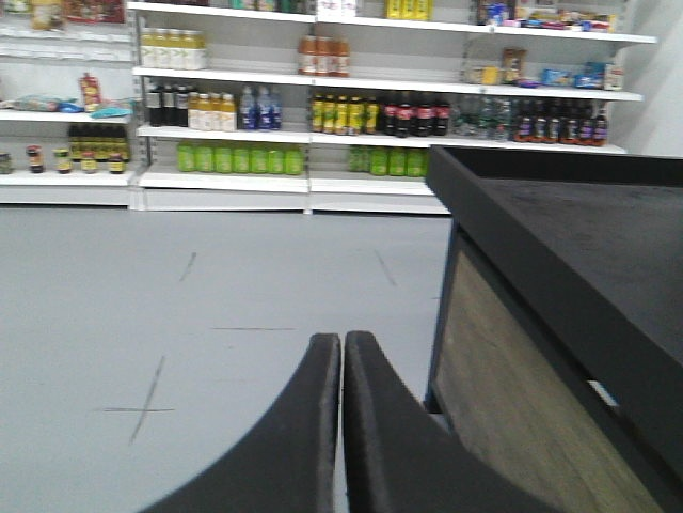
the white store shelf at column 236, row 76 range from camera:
2747 mm
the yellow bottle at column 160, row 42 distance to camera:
2653 mm
